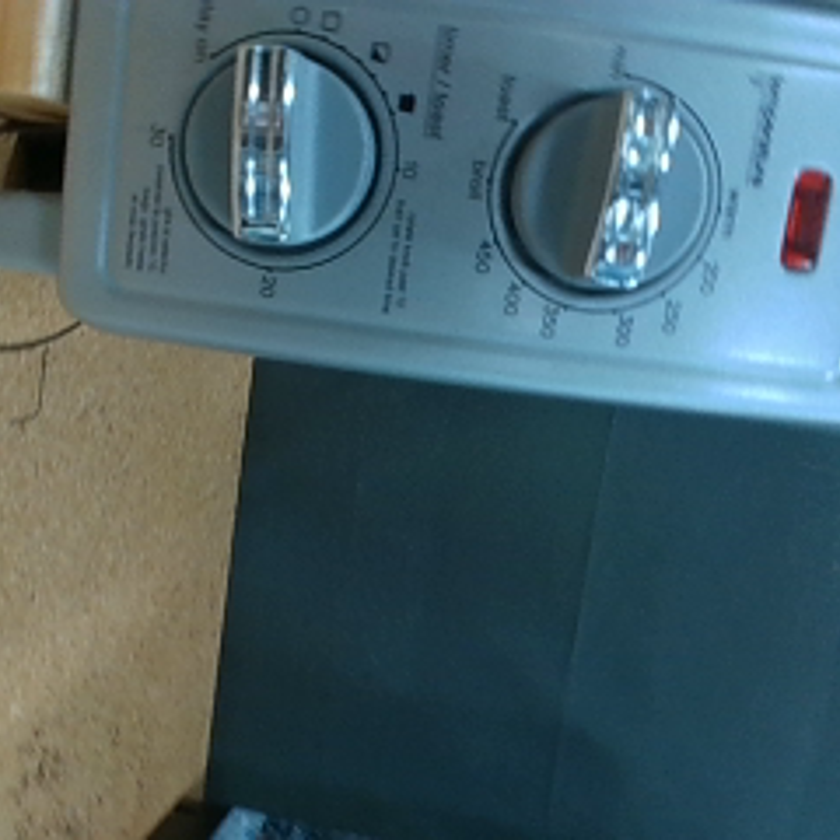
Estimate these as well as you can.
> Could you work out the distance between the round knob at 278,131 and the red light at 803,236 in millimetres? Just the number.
101
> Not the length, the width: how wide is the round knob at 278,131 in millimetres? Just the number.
36
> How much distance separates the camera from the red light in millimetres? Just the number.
206
